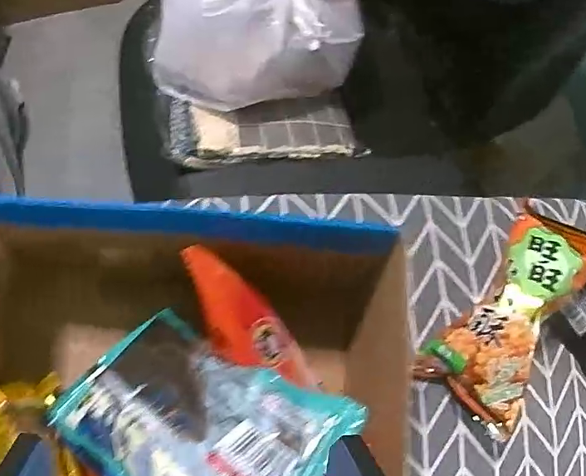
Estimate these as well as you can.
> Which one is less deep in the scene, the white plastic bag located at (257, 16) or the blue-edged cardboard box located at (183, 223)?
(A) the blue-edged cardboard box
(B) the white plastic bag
A
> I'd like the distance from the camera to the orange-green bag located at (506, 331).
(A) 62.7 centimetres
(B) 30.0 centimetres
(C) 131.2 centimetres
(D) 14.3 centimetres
B
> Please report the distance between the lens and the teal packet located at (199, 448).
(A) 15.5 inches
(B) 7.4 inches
B
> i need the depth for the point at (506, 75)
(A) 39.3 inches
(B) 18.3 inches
B
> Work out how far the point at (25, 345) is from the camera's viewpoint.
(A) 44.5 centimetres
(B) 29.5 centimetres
B
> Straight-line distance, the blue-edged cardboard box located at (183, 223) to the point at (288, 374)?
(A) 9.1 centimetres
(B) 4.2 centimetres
A
